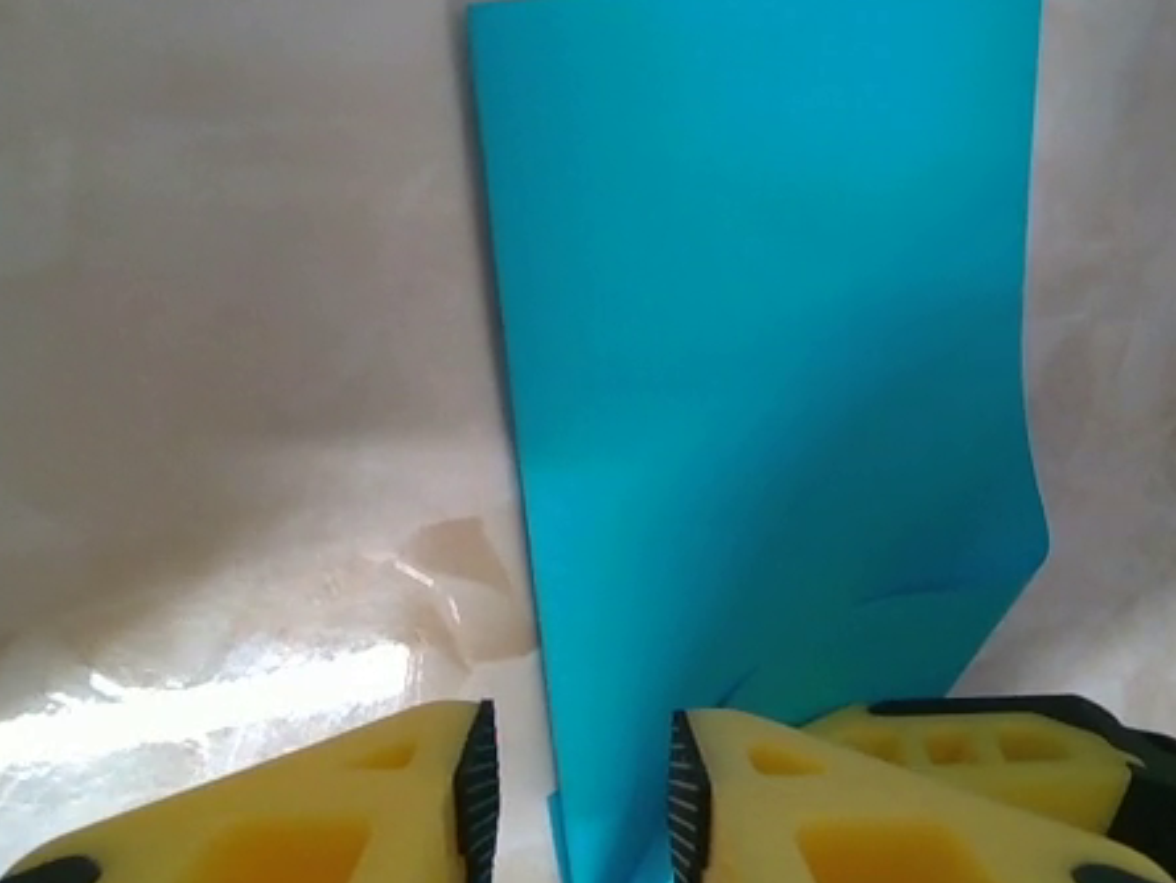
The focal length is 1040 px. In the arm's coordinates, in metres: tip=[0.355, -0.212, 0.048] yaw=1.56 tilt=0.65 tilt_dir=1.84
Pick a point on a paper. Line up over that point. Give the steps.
Paper: pixel (780, 313)
Where the gripper would land: (414, 607)
Error right in the picture ≈ 0.055 m
Error up in the picture ≈ 0.028 m
Picture right, in the arm's axes = (cos(yaw), sin(yaw)) = (cos(1.56), sin(1.56)) = (0.011, 1.000)
Picture up, in the arm's axes = (-sin(yaw), cos(yaw)) = (-1.000, 0.011)
Move = error right × picture right + error up × picture up = 0.055 × (0.011, 1.000) + 0.028 × (-1.000, 0.011) = (-0.027, 0.055) m
New position = tip + move = (0.355, -0.212) + (-0.027, 0.055) = (0.328, -0.157) m
Length of the move = √((-0.027)² + 0.055²) = 0.061 m
Lined up before moving (within 0.02 m)? 0.061 ≥ 0.02, so no
